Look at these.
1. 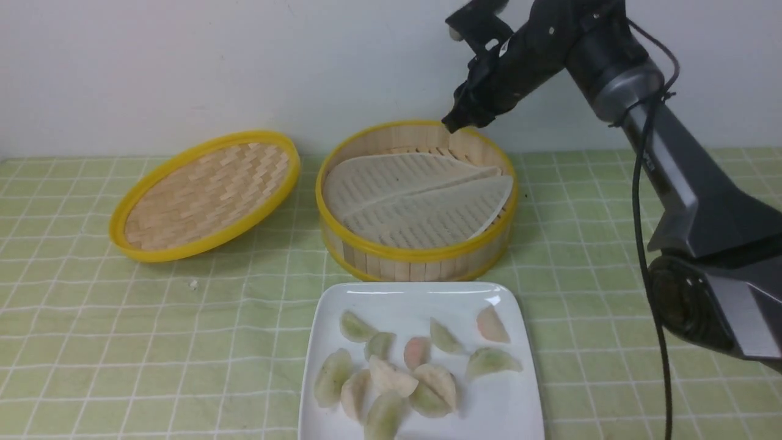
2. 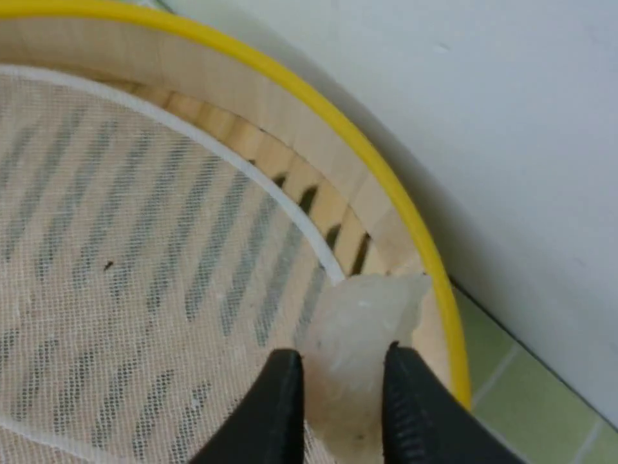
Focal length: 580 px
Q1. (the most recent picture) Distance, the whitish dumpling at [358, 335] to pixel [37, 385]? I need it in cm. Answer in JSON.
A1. {"answer_cm": 12.3}

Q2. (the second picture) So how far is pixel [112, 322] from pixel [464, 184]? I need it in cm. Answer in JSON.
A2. {"answer_cm": 12.5}

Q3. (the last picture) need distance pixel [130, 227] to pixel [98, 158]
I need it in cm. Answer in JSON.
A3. {"answer_cm": 2.8}

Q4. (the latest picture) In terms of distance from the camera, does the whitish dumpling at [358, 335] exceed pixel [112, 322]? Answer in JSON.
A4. {"answer": false}

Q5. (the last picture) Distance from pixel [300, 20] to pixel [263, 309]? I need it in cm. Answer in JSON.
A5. {"answer_cm": 9.8}

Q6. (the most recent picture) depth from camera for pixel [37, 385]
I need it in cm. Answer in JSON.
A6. {"answer_cm": 18.8}

